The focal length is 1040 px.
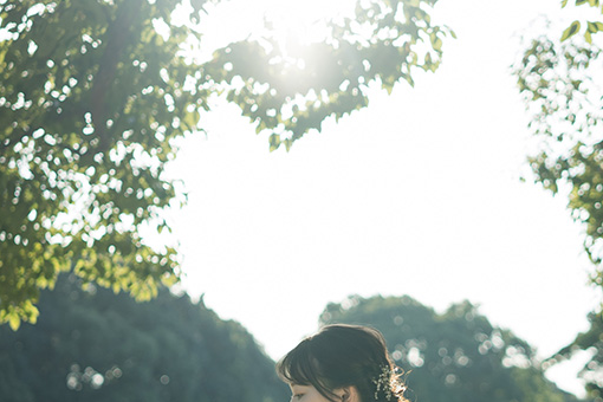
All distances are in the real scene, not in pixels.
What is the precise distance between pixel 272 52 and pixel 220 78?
601 millimetres

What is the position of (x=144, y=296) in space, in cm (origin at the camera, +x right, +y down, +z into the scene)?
(-140, 85, 926)

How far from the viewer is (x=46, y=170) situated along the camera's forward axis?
854cm

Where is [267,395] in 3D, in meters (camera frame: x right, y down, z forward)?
(-1.75, 10.11, 53.40)

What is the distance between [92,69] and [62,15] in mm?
429

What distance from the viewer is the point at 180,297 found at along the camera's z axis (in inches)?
2002

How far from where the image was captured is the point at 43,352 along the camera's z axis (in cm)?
4554

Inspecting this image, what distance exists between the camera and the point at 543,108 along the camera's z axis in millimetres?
12437

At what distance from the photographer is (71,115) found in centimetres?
764

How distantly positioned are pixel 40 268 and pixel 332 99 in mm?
2976

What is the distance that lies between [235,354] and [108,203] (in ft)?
142

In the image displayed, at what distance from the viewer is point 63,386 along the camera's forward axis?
4480 cm

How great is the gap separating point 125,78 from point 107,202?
1.59 meters

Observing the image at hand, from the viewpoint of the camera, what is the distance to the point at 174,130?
881 cm

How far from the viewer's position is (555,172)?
12.2m

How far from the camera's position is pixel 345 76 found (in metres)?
8.05

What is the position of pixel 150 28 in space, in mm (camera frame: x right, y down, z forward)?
(-1211, -1378, 8480)
